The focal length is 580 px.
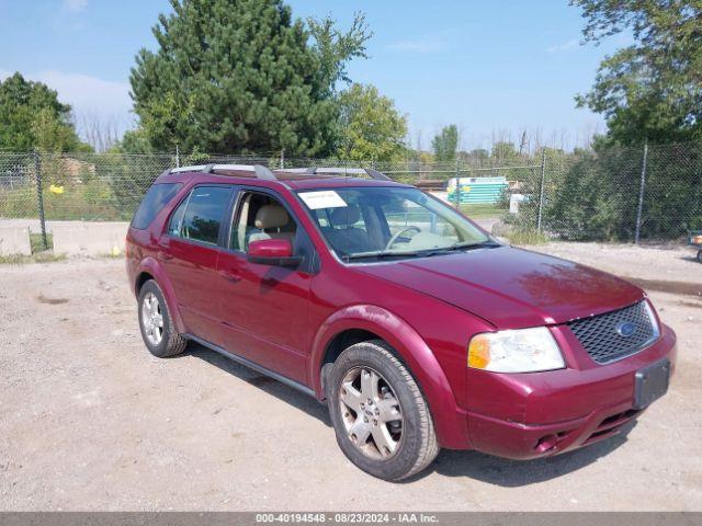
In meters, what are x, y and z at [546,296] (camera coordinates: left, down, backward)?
(-1.06, 0.18, -3.12)

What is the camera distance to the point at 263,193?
4320 millimetres

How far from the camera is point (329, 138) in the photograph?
2098cm

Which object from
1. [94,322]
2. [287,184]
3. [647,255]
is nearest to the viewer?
[287,184]

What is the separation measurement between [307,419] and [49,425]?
5.99 ft

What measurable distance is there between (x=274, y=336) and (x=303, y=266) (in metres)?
0.57

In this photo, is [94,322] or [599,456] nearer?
[599,456]

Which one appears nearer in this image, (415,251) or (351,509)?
(351,509)

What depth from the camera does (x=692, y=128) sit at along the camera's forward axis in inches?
578

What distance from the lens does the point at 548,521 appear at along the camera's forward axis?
9.49 ft

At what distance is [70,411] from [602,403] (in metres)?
3.68

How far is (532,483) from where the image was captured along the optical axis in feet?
10.7

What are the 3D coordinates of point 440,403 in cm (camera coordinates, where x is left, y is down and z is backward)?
(-45, 71, -291)

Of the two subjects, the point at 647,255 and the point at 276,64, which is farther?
the point at 276,64

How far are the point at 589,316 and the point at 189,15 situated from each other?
18951mm

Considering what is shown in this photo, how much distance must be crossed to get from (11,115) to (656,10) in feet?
141

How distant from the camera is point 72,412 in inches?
169

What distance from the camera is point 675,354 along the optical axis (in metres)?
3.44

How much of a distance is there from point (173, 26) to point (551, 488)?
765 inches

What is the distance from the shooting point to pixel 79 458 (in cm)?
360

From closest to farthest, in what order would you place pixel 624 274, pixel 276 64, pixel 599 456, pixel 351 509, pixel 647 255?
pixel 351 509 < pixel 599 456 < pixel 624 274 < pixel 647 255 < pixel 276 64

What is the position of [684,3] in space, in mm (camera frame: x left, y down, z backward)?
(-7052, -5477, -12148)

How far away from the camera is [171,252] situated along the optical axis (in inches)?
201
